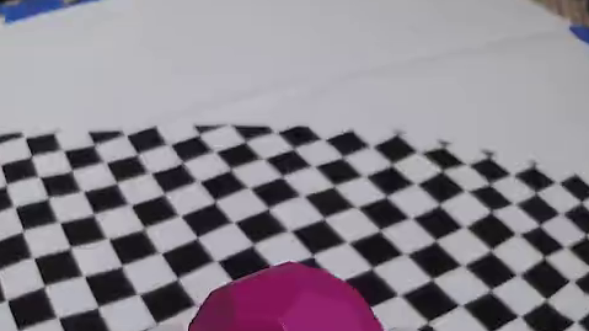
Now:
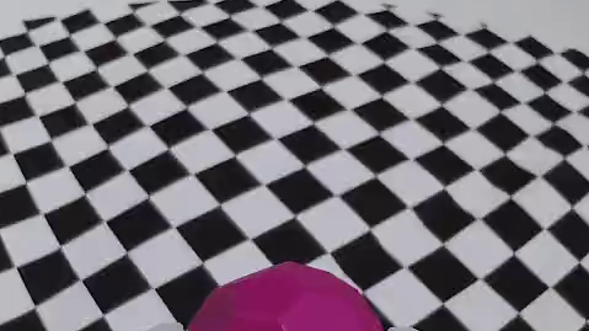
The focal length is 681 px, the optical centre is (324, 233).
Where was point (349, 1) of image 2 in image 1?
[407, 138]
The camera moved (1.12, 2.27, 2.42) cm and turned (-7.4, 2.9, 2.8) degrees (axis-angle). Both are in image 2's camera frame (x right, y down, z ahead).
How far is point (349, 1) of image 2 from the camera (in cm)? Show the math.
Match in image 1: (407, 138)
Lens distortion: too large to triangulate
Depth: about 36.5 cm
